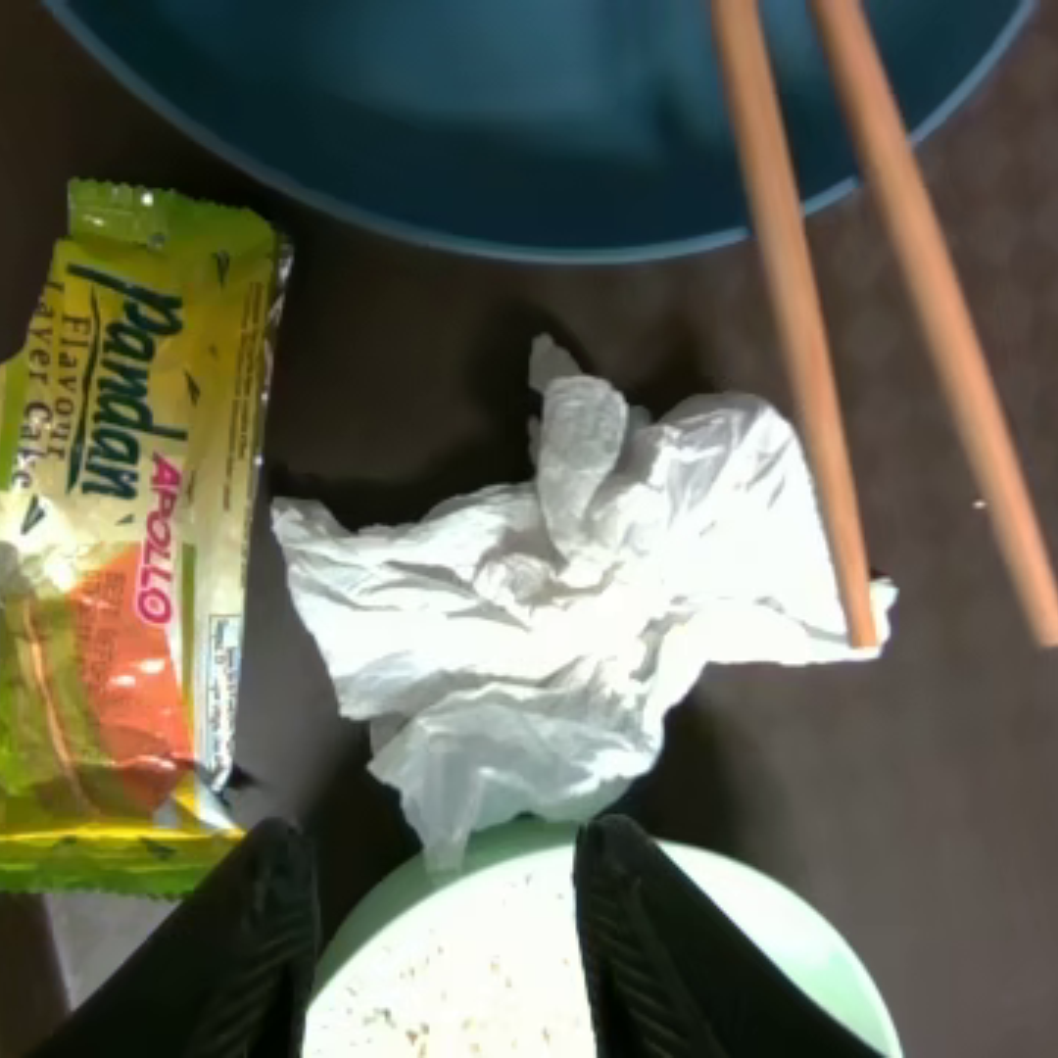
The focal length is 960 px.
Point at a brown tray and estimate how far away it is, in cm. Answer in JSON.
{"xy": [1033, 812], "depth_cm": 22.4}
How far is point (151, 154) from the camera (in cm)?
18.4
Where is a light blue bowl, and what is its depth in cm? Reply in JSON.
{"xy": [498, 127], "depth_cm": 19.3}
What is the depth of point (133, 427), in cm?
18.3
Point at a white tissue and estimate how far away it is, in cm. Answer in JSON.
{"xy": [524, 618], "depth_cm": 18.2}
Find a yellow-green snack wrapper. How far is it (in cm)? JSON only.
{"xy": [92, 509], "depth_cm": 18.2}
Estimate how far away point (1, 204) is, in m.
0.18
